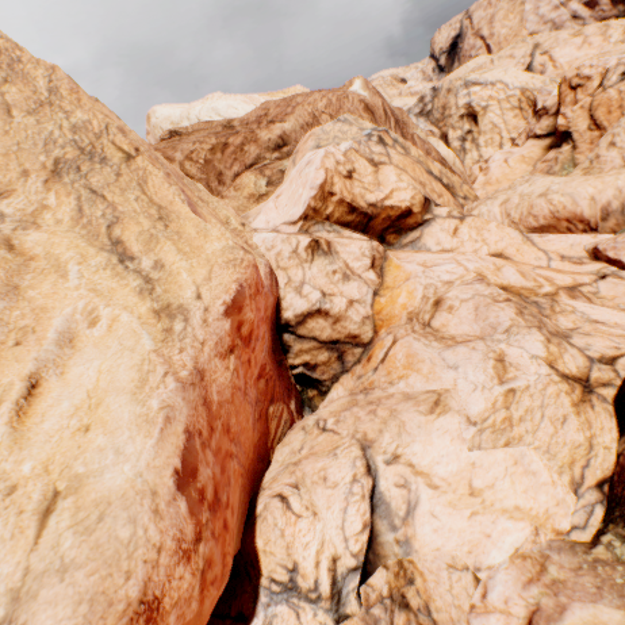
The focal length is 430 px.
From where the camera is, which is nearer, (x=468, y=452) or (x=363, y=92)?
(x=468, y=452)

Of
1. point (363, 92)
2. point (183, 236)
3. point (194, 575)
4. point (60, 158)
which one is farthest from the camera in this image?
point (363, 92)

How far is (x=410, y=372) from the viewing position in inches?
428

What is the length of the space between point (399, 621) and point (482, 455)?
3420mm

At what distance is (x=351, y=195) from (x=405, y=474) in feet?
31.0

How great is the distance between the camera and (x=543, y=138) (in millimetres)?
36232

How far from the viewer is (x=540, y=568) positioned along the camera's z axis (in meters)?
7.80

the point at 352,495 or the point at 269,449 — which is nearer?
the point at 352,495

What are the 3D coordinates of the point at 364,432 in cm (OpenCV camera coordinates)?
(118, 268, 974)

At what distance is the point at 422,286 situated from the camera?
40.1ft

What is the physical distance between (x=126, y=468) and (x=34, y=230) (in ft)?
16.5

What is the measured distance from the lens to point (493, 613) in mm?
7601

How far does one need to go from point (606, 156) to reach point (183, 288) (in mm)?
17049

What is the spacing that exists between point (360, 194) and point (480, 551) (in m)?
11.1

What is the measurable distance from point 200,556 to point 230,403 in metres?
2.83

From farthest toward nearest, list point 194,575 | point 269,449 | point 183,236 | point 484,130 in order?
point 484,130, point 269,449, point 183,236, point 194,575

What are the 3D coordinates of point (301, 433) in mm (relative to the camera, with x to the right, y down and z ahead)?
(-276, 3019, 10908)

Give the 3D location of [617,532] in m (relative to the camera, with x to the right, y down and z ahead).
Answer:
(5.29, 3.80, 7.47)

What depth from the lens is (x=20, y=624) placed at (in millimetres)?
3989

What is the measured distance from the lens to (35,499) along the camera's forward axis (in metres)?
4.71

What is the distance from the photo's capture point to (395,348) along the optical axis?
38.5ft

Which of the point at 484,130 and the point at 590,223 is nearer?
the point at 590,223

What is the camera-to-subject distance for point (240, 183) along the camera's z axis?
61.6 ft
